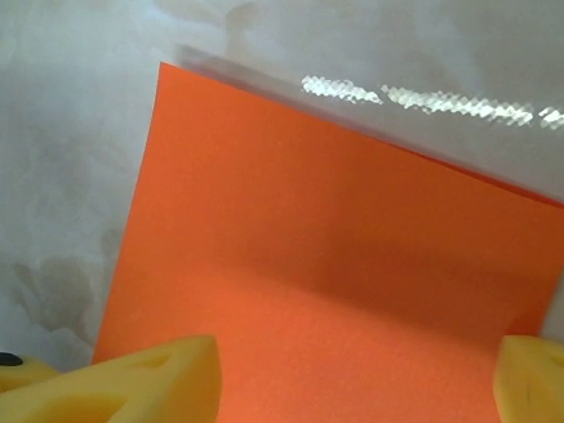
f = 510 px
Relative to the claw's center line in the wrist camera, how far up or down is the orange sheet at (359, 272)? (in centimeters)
0.9 cm up
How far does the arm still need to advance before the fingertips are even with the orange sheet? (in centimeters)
1.4 cm
